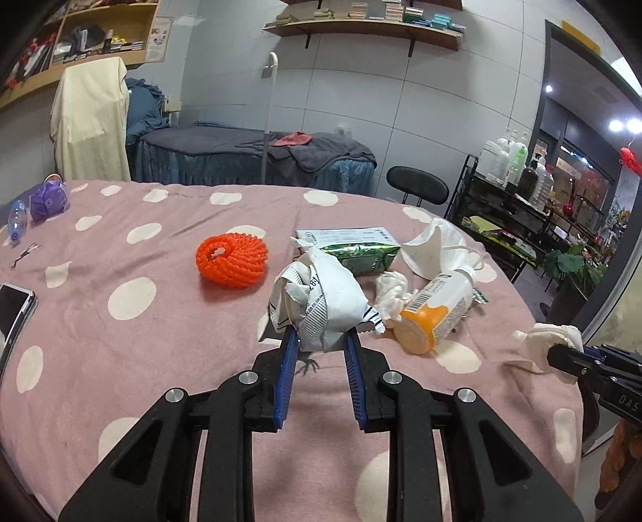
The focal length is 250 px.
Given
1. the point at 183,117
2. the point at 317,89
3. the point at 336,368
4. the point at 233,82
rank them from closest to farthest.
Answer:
the point at 336,368, the point at 317,89, the point at 233,82, the point at 183,117

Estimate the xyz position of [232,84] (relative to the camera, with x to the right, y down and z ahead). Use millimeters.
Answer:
(-741, -1522, 1502)

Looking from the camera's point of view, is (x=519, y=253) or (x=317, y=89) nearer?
(x=519, y=253)

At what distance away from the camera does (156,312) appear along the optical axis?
0.217 m

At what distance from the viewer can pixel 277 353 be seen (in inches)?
3.71

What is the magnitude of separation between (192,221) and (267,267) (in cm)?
19.4

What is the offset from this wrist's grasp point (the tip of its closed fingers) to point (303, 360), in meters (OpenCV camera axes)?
(-0.014, 0.037, 0.055)

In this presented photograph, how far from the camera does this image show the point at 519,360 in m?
0.203

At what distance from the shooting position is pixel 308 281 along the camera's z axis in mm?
110

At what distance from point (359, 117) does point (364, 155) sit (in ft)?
1.225

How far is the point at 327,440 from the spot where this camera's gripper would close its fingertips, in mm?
81

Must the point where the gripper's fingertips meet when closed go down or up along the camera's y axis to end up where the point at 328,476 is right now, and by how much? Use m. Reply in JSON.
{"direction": "down", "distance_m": 0.095}

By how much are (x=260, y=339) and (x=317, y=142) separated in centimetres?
85.5

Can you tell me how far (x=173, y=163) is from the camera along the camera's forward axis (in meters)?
1.087

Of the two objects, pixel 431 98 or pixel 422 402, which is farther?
pixel 431 98

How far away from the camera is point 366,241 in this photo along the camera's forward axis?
0.280m

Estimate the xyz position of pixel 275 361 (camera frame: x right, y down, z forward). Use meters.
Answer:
(-0.018, 0.035, 0.089)

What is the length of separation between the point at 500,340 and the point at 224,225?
0.444 m

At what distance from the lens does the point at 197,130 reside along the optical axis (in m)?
1.414

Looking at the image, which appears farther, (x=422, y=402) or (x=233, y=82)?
(x=233, y=82)

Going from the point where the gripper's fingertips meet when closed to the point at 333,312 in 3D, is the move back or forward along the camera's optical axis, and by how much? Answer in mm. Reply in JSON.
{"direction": "back", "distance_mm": 30}

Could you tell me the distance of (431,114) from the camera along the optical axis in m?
1.004

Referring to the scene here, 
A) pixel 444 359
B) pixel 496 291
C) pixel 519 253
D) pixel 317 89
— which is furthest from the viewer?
pixel 317 89

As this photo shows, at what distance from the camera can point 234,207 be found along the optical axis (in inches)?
16.63

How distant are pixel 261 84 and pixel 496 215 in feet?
5.641

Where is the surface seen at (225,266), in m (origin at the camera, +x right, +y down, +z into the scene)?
(-0.097, -0.003, 0.234)

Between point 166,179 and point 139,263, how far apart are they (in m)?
1.233
